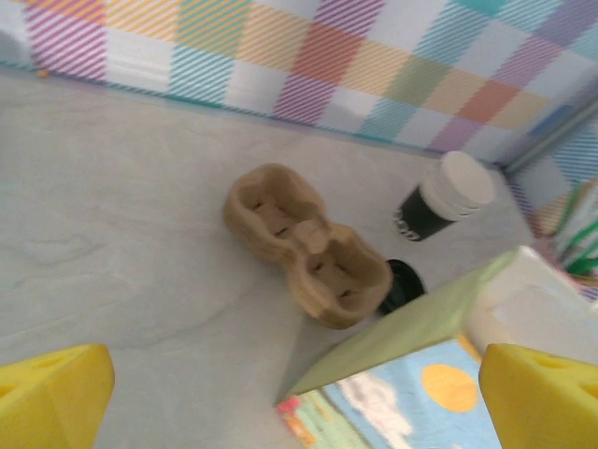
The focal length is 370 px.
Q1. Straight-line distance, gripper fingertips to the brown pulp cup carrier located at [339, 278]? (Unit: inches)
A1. Looks like 14.5 inches.

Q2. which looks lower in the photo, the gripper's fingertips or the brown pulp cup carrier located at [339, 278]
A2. The gripper's fingertips are lower in the photo.

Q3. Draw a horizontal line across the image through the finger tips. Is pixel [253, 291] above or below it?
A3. In the image, pixel [253, 291] is above the finger tips.

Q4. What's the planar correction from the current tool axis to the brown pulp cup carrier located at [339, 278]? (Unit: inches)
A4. Shift 2.2 inches to the right and 7.3 inches down.

